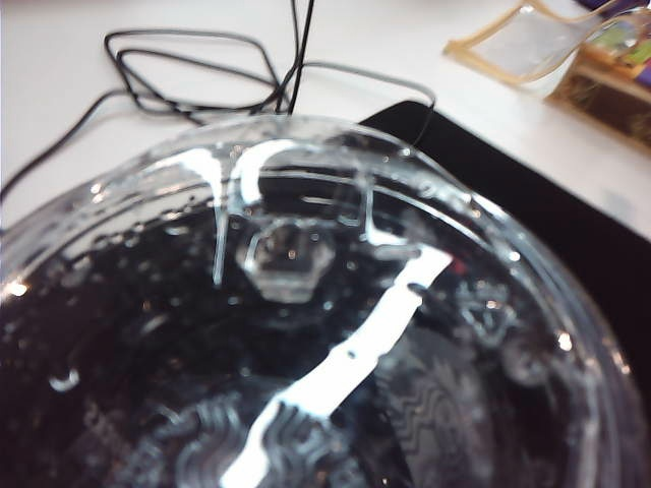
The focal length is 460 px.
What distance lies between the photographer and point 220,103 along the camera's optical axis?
1.043ft

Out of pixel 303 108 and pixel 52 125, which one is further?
pixel 303 108

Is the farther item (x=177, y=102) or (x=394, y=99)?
(x=394, y=99)

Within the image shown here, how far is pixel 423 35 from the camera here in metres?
0.51

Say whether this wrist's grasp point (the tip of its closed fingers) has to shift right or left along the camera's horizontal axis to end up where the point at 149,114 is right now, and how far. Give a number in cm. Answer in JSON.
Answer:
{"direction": "left", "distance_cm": 10.6}

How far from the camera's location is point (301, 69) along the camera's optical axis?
1.244ft

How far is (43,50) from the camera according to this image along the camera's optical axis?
310 mm

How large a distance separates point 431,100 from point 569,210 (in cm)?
15.1

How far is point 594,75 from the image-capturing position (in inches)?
16.60

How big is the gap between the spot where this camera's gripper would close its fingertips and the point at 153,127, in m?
0.24

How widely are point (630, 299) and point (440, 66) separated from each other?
287 millimetres

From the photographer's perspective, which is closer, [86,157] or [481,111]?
[86,157]

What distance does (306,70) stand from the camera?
38.2 cm

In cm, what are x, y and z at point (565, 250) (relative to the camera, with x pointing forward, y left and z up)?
(29.1, -14.5, -0.3)

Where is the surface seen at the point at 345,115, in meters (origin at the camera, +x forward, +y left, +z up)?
(0.348, -0.008, 0.098)

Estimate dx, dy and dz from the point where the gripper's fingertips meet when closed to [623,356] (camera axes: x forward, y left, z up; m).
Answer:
(0.141, -0.156, -0.019)

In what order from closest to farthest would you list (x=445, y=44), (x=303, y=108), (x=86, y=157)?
(x=86, y=157)
(x=303, y=108)
(x=445, y=44)

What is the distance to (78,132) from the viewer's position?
26.2 centimetres

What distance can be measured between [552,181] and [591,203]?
31 mm

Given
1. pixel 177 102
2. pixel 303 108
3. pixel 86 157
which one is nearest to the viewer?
pixel 86 157

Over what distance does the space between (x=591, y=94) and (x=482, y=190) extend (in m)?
0.21

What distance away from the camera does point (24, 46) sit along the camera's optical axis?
0.31m

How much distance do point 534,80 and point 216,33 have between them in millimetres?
326

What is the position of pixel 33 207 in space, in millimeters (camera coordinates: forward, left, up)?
(218, 141, 18)

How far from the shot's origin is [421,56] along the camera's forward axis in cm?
46.4

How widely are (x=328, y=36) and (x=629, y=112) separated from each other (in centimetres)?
28.5
